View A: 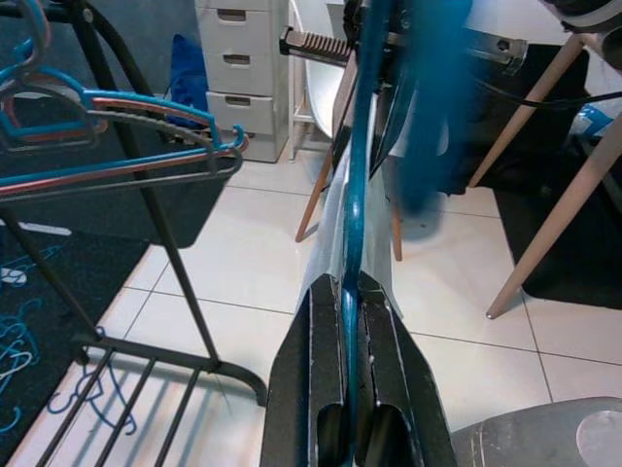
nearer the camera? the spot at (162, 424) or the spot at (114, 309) The spot at (162, 424).
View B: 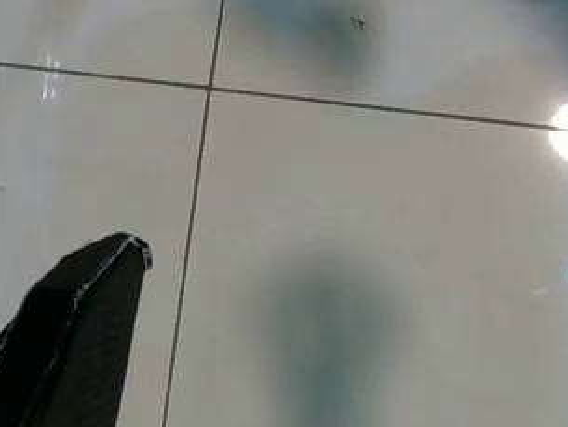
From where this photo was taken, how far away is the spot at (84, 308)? ~89 mm.
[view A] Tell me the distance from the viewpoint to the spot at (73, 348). ~955 mm.
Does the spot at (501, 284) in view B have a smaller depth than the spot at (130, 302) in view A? Yes.
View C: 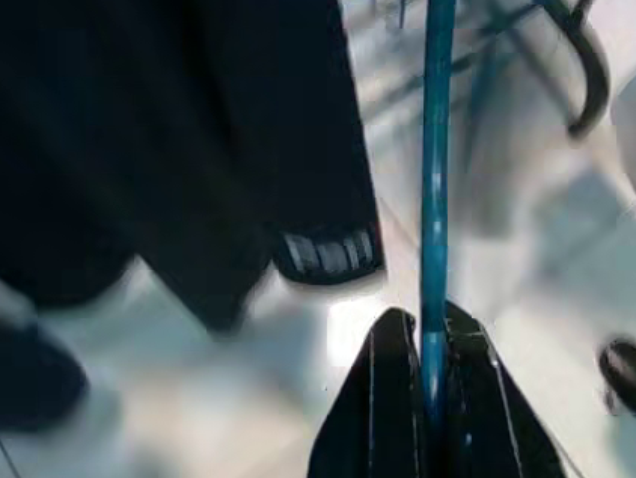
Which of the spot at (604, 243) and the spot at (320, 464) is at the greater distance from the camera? The spot at (604, 243).
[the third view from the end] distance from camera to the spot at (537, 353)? ~1058 mm.
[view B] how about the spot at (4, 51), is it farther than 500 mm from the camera Yes.
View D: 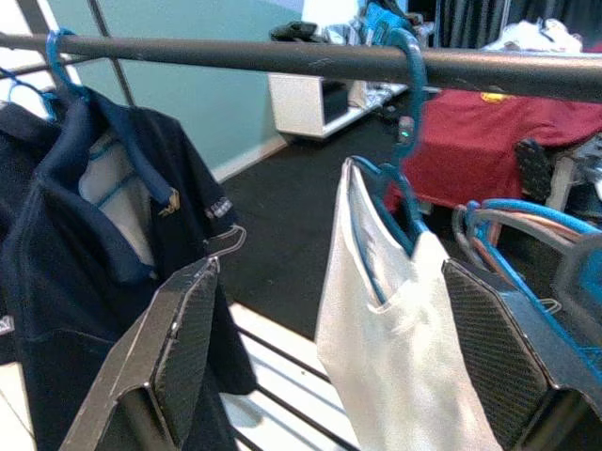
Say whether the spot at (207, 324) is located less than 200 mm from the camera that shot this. Yes.
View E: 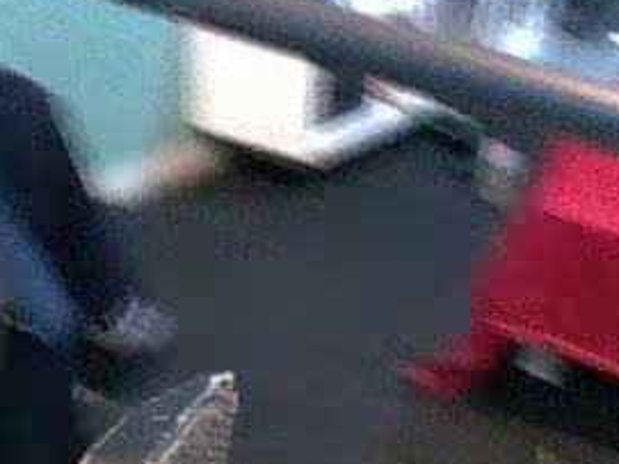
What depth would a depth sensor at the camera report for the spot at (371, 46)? ~255 mm.
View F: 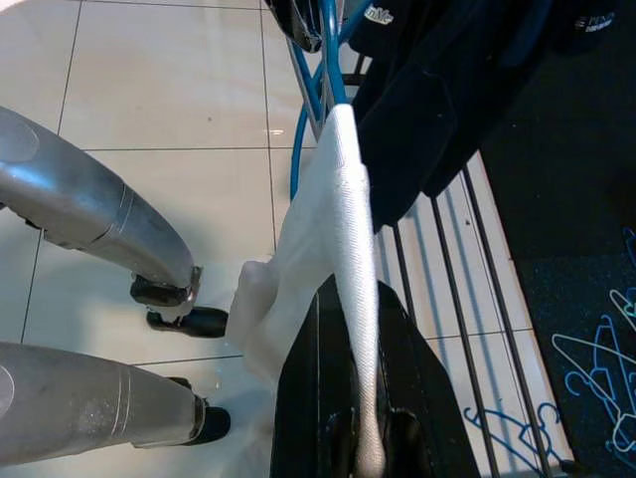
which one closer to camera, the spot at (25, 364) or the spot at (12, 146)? The spot at (25, 364).
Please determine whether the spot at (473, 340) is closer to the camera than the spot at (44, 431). No.
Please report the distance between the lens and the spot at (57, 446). ~325 mm.
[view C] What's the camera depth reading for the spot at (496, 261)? ~760 mm.
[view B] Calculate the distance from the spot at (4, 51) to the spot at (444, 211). ~469 mm.
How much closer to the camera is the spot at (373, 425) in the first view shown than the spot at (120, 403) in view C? 691 mm.
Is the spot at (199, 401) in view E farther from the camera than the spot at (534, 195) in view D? No.
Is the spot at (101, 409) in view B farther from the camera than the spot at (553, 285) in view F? No.
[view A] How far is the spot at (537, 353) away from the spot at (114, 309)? ~1182 mm.
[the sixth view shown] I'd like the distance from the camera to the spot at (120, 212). ~456 mm.
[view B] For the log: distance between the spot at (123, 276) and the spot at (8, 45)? ~733 mm.
